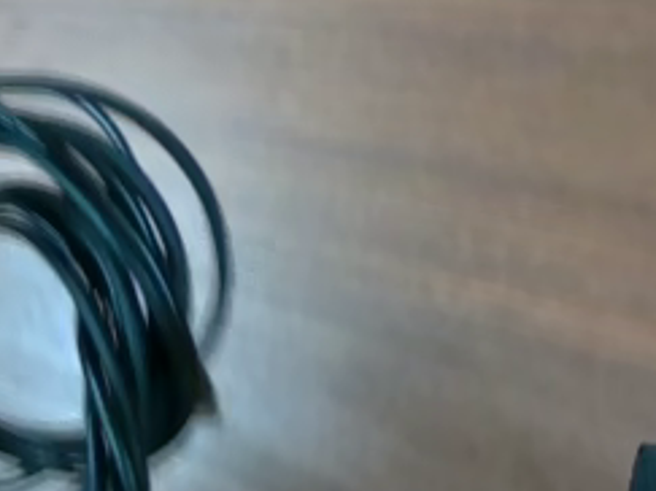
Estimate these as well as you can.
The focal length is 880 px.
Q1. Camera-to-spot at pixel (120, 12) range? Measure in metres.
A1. ~0.432 m.

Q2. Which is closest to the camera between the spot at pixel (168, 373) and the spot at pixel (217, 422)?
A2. The spot at pixel (168, 373).

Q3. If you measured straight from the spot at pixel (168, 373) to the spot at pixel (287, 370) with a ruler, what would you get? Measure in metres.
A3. ~0.153 m.

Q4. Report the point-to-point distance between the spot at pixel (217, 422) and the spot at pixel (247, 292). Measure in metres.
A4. ~0.051 m.

